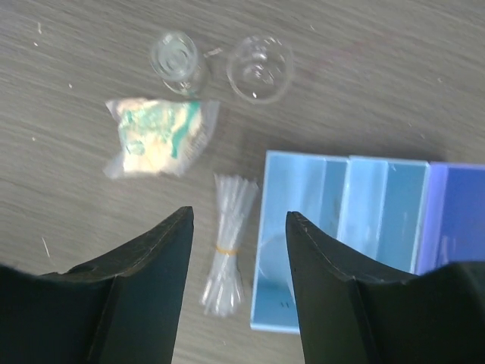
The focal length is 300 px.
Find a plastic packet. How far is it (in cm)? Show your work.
Position in the image: (164, 134)
Edges: (160, 172), (163, 100)
Size in pixels = √((163 - 160)² + (172 - 100)²) = 72 px
Actual size ≈ 7.5 cm
Distance = focal length · actual size / size in pixels = 300 · 7.5 / 72 = 31.2 cm
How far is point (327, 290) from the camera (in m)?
0.077
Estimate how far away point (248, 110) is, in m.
0.328
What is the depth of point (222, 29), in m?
0.318
